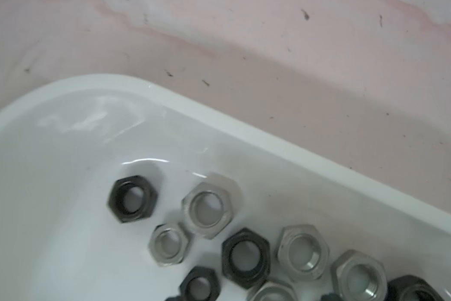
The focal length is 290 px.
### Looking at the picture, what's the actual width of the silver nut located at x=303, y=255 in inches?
1.0

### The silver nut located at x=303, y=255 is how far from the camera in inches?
6.0

